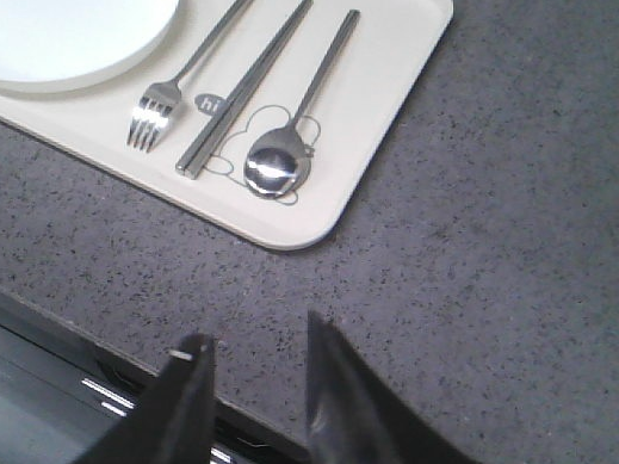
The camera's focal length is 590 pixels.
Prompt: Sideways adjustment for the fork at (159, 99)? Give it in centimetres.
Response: 6.6 cm to the left to line up with the fork at (159, 99).

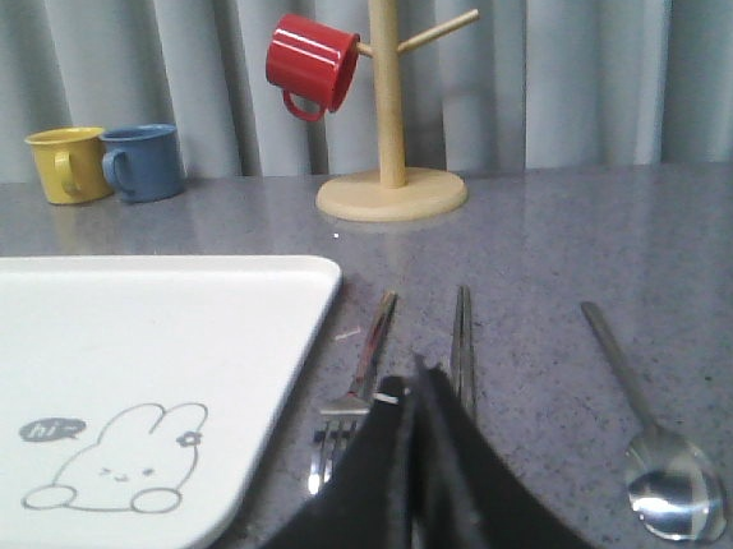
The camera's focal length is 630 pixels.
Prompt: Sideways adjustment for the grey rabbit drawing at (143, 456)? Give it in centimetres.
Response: 11.9 cm to the left to line up with the grey rabbit drawing at (143, 456).

